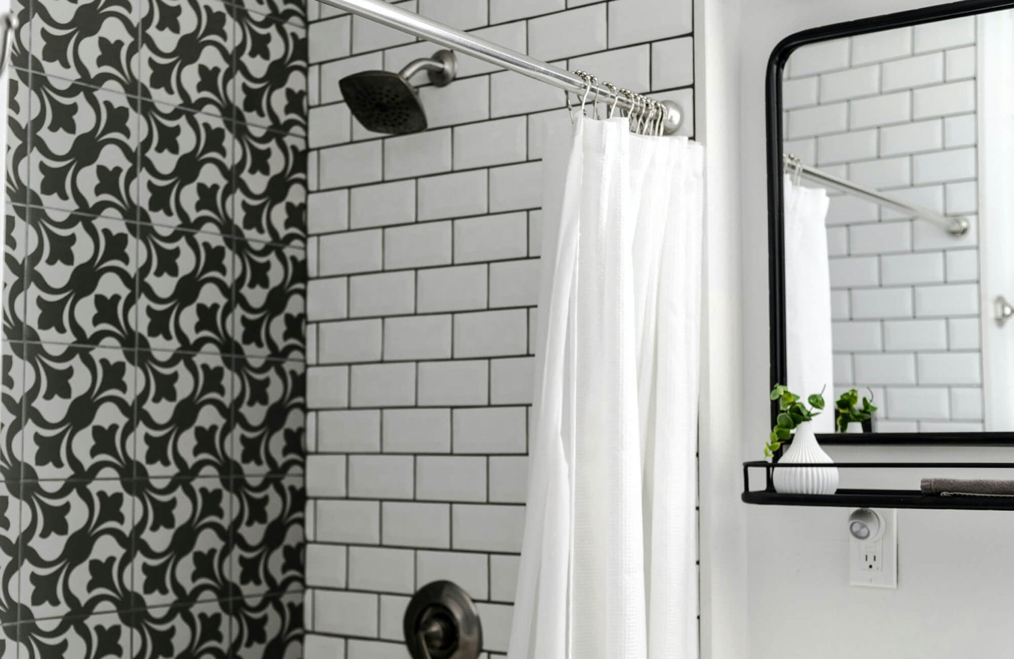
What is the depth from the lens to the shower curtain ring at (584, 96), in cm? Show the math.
Edges: (577, 70), (586, 114)
Physical span across the line of sight ≈ 6.4 cm
Span in the image = √((586 - 577)² + (114 - 70)²) = 45 px
Focal length ≈ 1070 px
Distance = focal length · physical span / span in the image = 1070 · 6.4 / 45 = 152.2 cm
